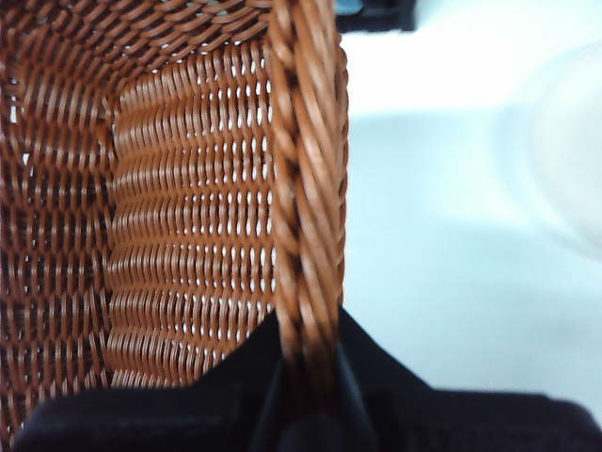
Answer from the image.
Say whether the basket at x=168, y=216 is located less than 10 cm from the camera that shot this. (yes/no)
no

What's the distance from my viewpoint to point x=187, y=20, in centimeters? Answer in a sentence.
The camera is 19.4 cm from point x=187, y=20.

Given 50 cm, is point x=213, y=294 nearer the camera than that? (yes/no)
yes

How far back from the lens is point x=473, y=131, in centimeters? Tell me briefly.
Looks like 36.3 cm.

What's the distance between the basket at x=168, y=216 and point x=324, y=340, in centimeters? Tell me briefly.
Close to 14.8 cm.

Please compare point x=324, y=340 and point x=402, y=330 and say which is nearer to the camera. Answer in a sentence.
Point x=324, y=340 is nearer.

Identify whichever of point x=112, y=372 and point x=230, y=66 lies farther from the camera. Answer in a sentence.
The farther one is point x=112, y=372.

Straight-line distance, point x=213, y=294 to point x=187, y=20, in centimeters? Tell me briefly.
Just about 12.7 cm.

